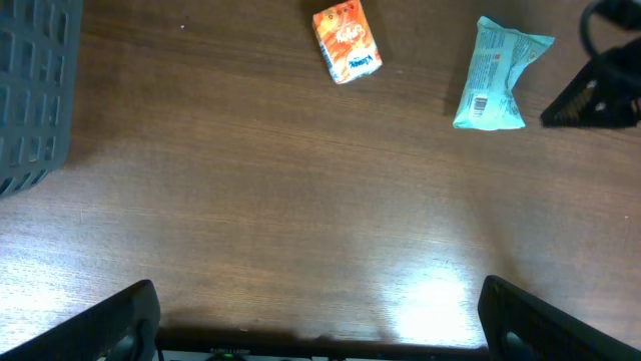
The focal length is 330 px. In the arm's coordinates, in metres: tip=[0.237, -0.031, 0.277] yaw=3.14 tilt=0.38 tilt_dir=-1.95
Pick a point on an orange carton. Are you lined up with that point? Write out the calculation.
Orange carton: pixel (342, 28)
Going straight down, the gripper lands at: (284, 184)
Gap right in the image ≈ 0.060 m
Gap up in the image ≈ 0.167 m
Image right, in the arm's axes = (cos(yaw), sin(yaw)) = (cos(3.14), sin(3.14)) = (-1.000, 0.002)
Image up, in the arm's axes = (-sin(yaw), cos(yaw)) = (-0.002, -1.000)
Move = gap right × image right + gap up × image up = 0.060 × (-1.000, 0.002) + 0.167 × (-0.002, -1.000) = (-0.060, -0.167) m
New position = tip + move = (0.237, -0.031) + (-0.060, -0.167) = (0.177, -0.198) m
Distance to move = √((-0.060)² + (-0.167)²) = 0.177 m
Lined up (within 0.02 m)? 0.177 ≥ 0.02, so no
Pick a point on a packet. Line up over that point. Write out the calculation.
Packet: pixel (508, 49)
Going straight down, the gripper lands at: (284, 184)
Gap right in the image ≈ 0.251 m
Gap up in the image ≈ 0.154 m
Image right, in the arm's axes = (cos(yaw), sin(yaw)) = (cos(3.14), sin(3.14)) = (-1.000, 0.002)
Image up, in the arm's axes = (-sin(yaw), cos(yaw)) = (-0.002, -1.000)
Move = gap right × image right + gap up × image up = 0.251 × (-1.000, 0.002) + 0.154 × (-0.002, -1.000) = (-0.251, -0.153) m
New position = tip + move = (0.237, -0.031) + (-0.251, -0.153) = (-0.014, -0.184) m
Distance to move = √((-0.251)² + (-0.153)²) = 0.294 m
Lined up before moving (within 0.02 m)? 0.294 ≥ 0.02, so no
